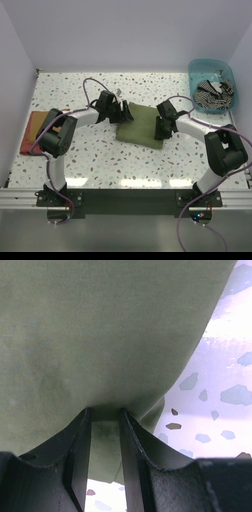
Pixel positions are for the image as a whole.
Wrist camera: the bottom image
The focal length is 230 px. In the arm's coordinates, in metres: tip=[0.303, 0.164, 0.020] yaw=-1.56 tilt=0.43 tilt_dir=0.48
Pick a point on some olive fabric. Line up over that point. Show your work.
Olive fabric: at (61, 324)
Going straight down, the gripper lands at: (104, 414)
Offset right in the picture ~ -0.024 m
Offset up in the picture ~ 0.056 m
Picture right, in the arm's axes = (cos(yaw), sin(yaw)) = (cos(-1.56), sin(-1.56)) = (0.011, -1.000)
Picture up, in the arm's axes = (-sin(yaw), cos(yaw)) = (1.000, 0.011)
Move = offset right * picture right + offset up * picture up = -0.024 * (0.011, -1.000) + 0.056 * (1.000, 0.011) = (0.056, 0.025) m
New position = tip + move = (0.303, 0.164) + (0.056, 0.025) = (0.359, 0.189) m
Distance to move = sqrt(0.056**2 + 0.025**2) = 0.061 m
Already lined up (within 0.02 m)? 0.061 >= 0.02, so no
